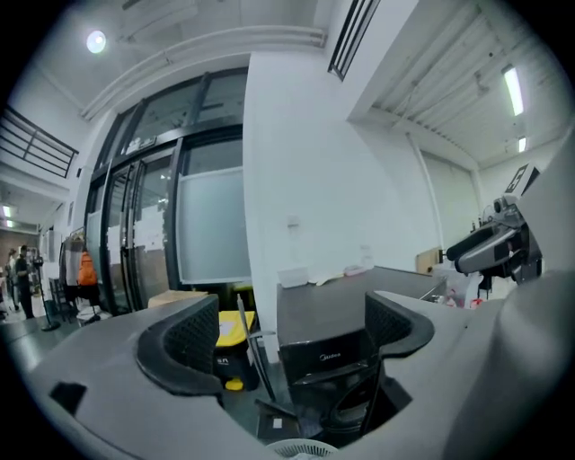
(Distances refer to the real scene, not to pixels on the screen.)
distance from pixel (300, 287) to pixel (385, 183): 138 cm
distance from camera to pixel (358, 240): 114 cm
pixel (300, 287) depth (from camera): 62 cm
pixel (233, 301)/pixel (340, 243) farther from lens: pixel (233, 301)
